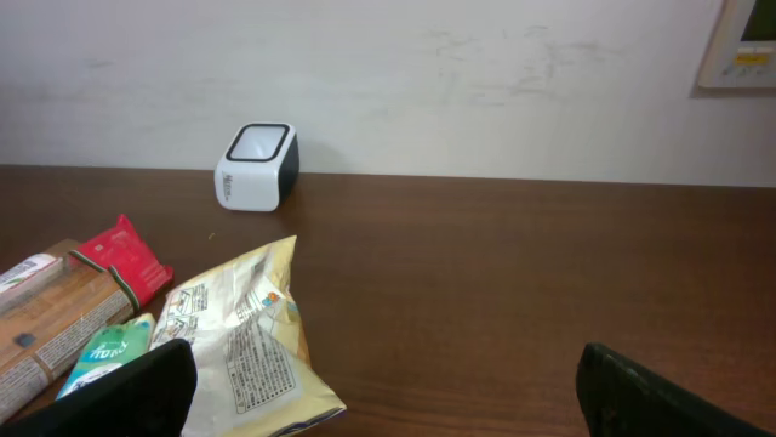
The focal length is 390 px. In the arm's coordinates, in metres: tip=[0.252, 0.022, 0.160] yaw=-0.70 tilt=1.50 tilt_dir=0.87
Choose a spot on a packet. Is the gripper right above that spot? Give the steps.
Packet: at (262, 396)
Going straight down, the gripper lands: below the image
Offset right in the image ≈ -0.074 m
Offset up in the image ≈ 0.082 m
Image right, in the arm's axes = (cos(yaw), sin(yaw)) = (cos(-0.70), sin(-0.70)) = (0.765, -0.644)
Image up, in the arm's axes = (-sin(yaw), cos(yaw)) = (0.644, 0.765)
Move = offset right · image right + offset up · image up = -0.074 · (0.765, -0.644) + 0.082 · (0.644, 0.765) = (-0.004, 0.110) m
Target = tip + move = (0.252, 0.022) + (-0.004, 0.110) = (0.248, 0.132) m
Distance to move = √((-0.004)² + 0.110²) = 0.110 m
Lined up (within 0.02 m)? 0.110 ≥ 0.02, so no
